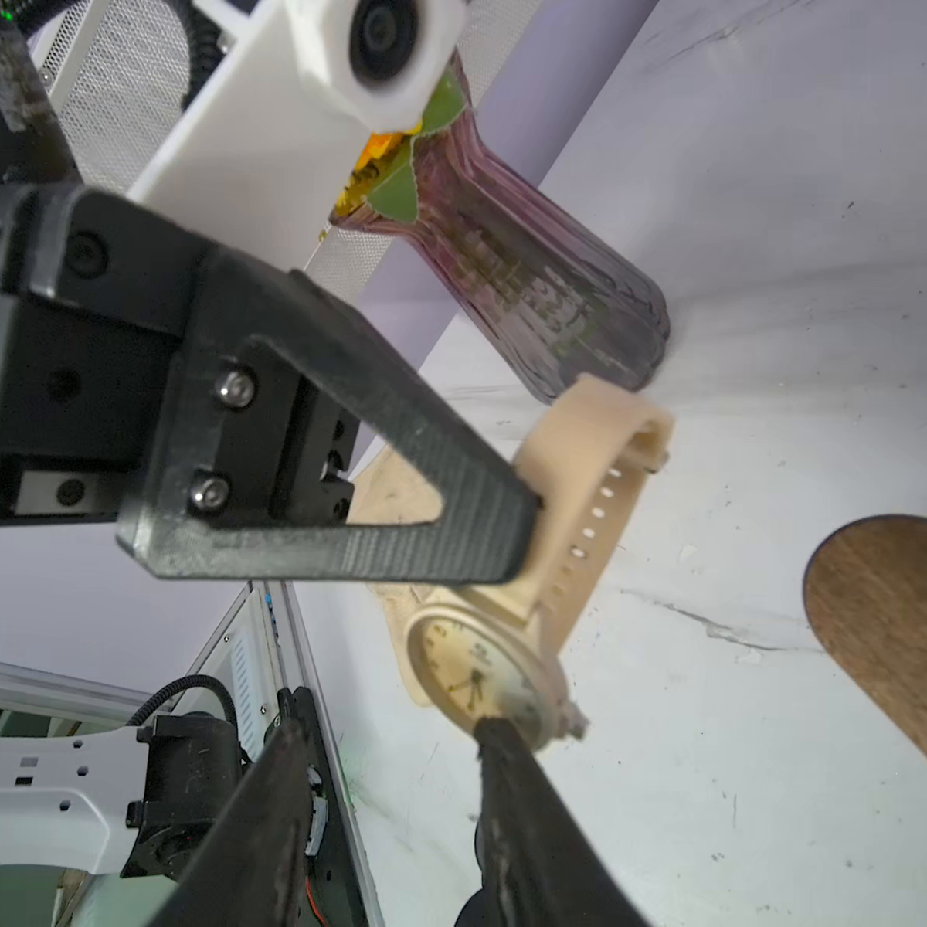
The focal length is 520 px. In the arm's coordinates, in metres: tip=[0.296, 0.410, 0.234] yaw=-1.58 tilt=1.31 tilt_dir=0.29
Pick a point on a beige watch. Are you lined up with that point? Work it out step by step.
Beige watch: at (473, 680)
Spot straight below the gripper: (797, 857)
Offset right in the picture: about 0.017 m, ignoring height (the point only appears left of the landing spot because of the viewpoint)
Offset up in the picture: about 0.008 m
Picture right, in the arm's axes = (cos(yaw), sin(yaw)) = (cos(-1.58), sin(-1.58)) = (-0.009, -1.000)
Picture up, in the arm's axes = (-sin(yaw), cos(yaw)) = (1.000, -0.009)
Move = offset right * picture right + offset up * picture up = 0.017 * (-0.009, -1.000) + 0.008 * (1.000, -0.009) = (0.008, -0.017) m
Goal = tip + move = (0.296, 0.410) + (0.008, -0.017) = (0.304, 0.393) m
Length of the move = sqrt(0.008^2 + (-0.017)^2) = 0.019 m
Lined up (within 0.02 m)? 0.019 < 0.02, so yes
